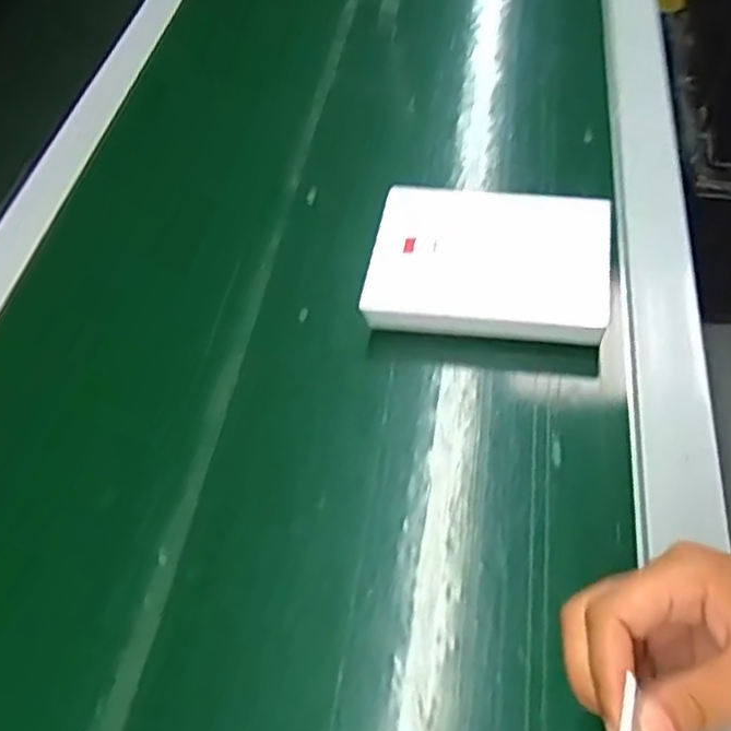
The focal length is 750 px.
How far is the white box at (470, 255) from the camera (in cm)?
46.1
